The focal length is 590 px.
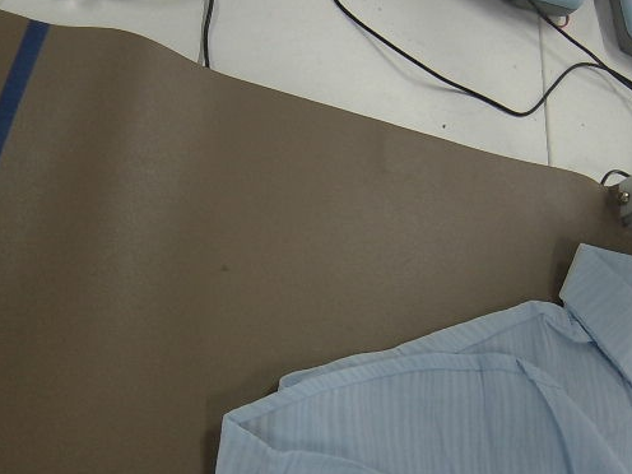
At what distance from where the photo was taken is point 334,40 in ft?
1.72

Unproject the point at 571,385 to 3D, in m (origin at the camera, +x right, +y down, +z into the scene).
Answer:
(0.143, 0.083, 0.332)

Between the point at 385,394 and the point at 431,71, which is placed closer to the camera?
the point at 385,394

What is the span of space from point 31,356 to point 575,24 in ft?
2.03

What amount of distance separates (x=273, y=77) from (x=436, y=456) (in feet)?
1.06

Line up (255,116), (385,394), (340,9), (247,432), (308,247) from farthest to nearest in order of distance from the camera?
(340,9) > (255,116) > (308,247) > (385,394) > (247,432)

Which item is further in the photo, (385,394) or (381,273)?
(381,273)

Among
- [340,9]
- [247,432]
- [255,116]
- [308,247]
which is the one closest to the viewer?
[247,432]

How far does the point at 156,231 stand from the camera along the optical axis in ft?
0.95

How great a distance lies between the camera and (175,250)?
0.950ft

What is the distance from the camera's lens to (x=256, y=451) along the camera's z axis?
0.26 metres

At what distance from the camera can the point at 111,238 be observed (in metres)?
0.28

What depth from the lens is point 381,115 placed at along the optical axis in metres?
0.51

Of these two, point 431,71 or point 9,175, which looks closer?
point 9,175

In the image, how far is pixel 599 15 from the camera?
659mm

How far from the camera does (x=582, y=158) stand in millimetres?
563

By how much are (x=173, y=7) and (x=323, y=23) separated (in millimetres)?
128

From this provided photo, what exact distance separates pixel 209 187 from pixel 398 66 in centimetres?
28.9

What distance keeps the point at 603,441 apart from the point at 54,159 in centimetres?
32.3

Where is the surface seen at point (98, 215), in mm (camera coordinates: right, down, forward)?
(-105, -10, 284)

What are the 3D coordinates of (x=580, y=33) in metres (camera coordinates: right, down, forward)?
(0.278, -0.214, 0.637)

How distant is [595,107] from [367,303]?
0.41 meters

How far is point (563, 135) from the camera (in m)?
0.57
